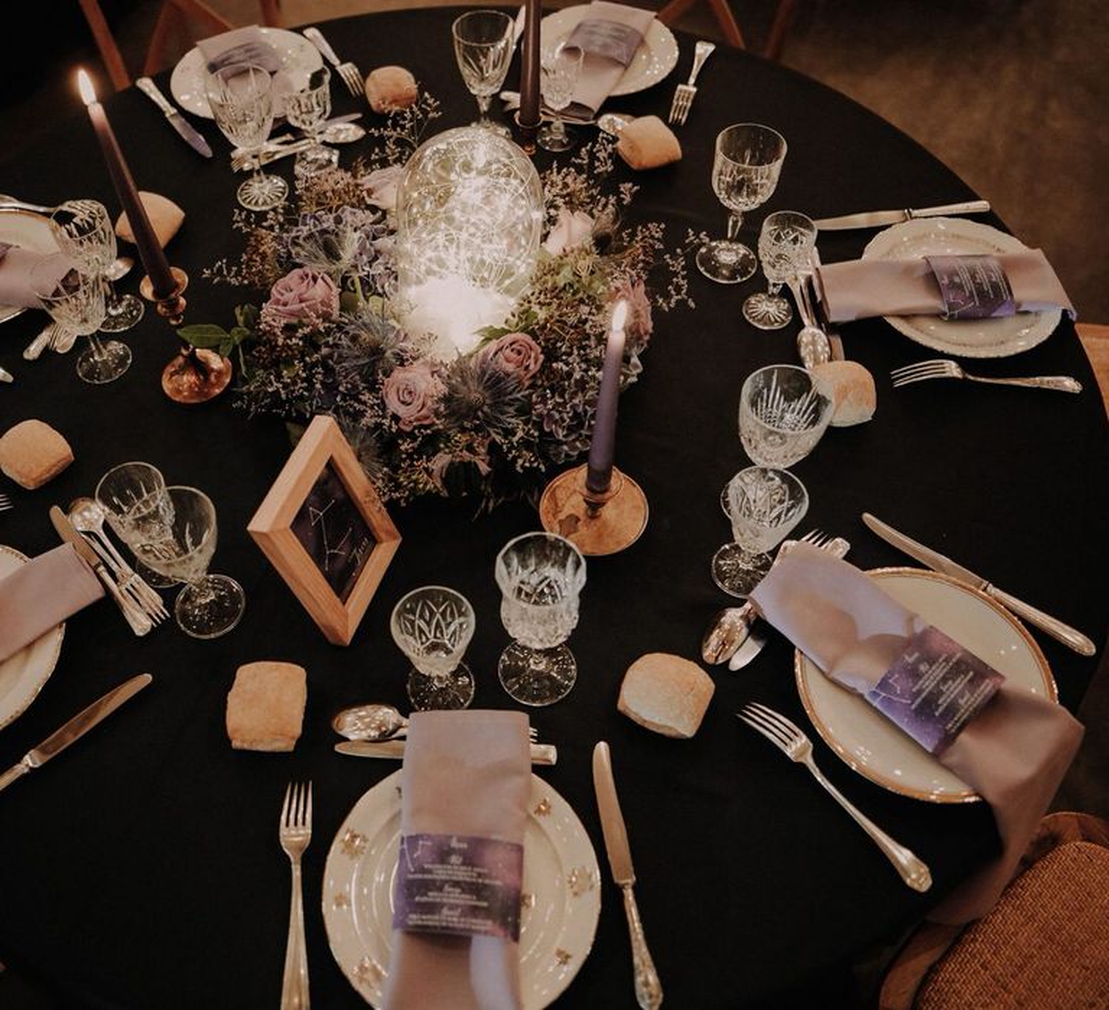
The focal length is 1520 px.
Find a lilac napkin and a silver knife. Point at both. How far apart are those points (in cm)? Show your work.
Lilac napkin: at (982, 746), depth ≈ 134.5 cm
Silver knife: at (623, 876), depth ≈ 129.2 cm
Gap in the image plane ≈ 33.6 cm
Depth gap = 134.5 − 129.2 = 5.3 cm
Total distance = √(gap in the image plane² + depth gap²) = √(33.6² + 5.3²) = 34.0 cm
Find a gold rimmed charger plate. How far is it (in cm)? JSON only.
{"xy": [878, 730], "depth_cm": 137.5}
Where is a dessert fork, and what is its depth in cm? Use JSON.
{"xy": [959, 372], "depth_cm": 162.9}
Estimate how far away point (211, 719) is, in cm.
139.4
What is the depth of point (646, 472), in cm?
156.3
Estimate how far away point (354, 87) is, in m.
1.909
